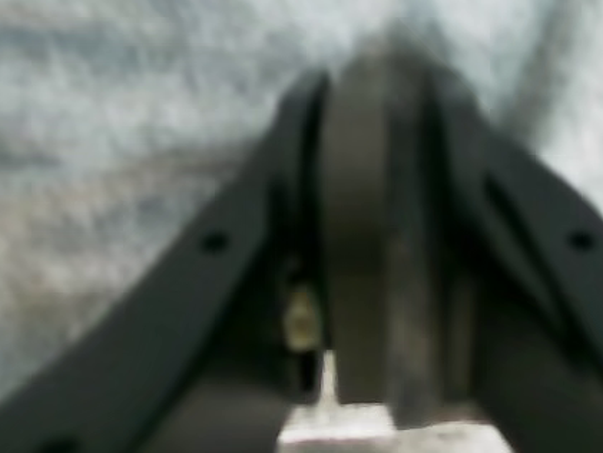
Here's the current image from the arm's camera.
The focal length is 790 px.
distant one of the spot at pixel column 116, row 17, the spot at pixel column 553, row 410 ... the spot at pixel column 116, row 17
the spot at pixel column 15, row 244 observed depth ... 16 cm
more distant: the spot at pixel column 151, row 187 or the spot at pixel column 572, row 108 ... the spot at pixel column 151, row 187
distance the spot at pixel column 15, row 244 to the spot at pixel column 572, row 108 ... 10 cm
the spot at pixel column 272, row 328 distance to camera ... 9 cm
the spot at pixel column 192, row 397 z distance from camera ... 7 cm
Euclidean distance the spot at pixel column 116, row 17 to the spot at pixel column 553, row 410 ... 10 cm
